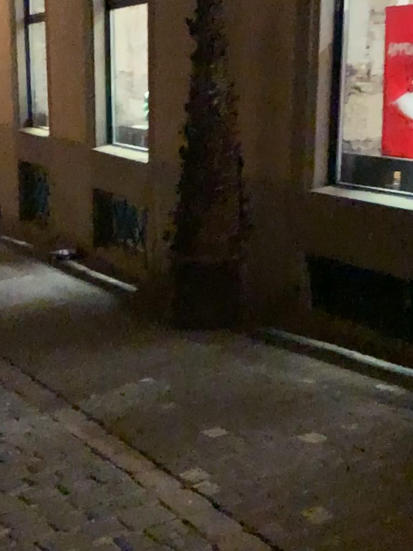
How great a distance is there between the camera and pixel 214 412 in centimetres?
421

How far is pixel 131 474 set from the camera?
11.7 feet

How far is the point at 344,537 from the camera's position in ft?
9.77

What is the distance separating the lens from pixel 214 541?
2990 millimetres

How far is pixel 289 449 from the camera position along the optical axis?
373cm
